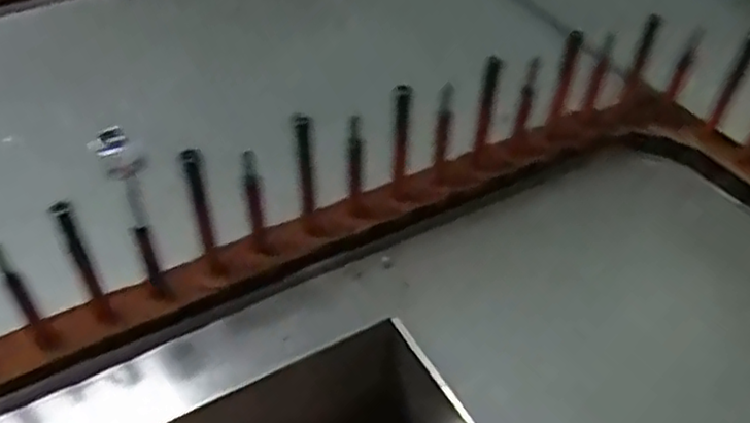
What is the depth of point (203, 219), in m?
0.609
